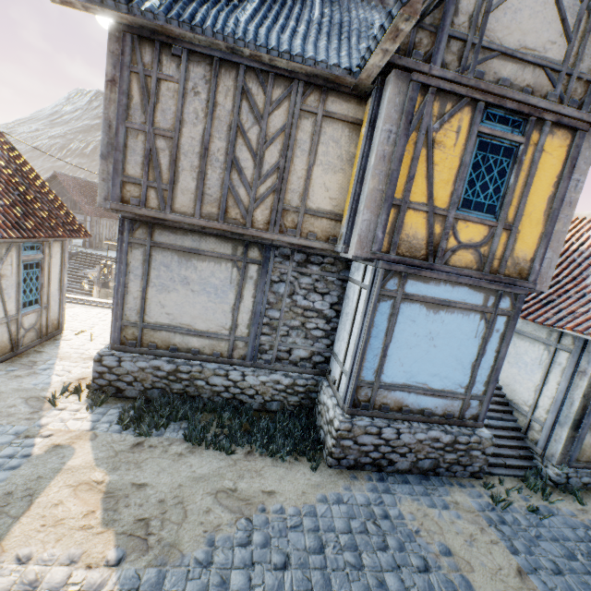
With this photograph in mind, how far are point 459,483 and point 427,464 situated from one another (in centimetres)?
74

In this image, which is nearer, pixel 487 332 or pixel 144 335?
pixel 487 332

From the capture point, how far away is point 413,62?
4.61 m

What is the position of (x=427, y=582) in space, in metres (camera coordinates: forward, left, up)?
(3.93, -1.75, -3.81)

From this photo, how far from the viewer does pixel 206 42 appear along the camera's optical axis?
4.85 m

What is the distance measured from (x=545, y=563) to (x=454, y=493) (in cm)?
139

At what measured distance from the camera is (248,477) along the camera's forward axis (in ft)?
16.6

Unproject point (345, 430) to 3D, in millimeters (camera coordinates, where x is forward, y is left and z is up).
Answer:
(5504, -937, -2520)

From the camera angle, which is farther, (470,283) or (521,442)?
(521,442)

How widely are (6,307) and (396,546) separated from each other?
9198 millimetres

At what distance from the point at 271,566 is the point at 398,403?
11.2 feet

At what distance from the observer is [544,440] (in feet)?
21.7

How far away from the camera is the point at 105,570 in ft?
11.1

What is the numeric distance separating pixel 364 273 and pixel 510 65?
412cm

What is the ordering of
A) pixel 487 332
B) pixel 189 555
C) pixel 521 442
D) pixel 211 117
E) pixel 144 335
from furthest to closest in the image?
pixel 521 442 → pixel 144 335 → pixel 487 332 → pixel 211 117 → pixel 189 555

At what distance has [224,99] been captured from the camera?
528 centimetres

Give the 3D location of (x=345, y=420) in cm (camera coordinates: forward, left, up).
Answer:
(555, -94, -235)

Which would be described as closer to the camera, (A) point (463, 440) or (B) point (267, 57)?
(B) point (267, 57)

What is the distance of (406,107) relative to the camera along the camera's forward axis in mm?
4785

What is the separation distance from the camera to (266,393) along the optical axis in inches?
273

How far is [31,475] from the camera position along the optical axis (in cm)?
437

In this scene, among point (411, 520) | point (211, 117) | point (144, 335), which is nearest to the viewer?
point (411, 520)

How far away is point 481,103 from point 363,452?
21.3 ft
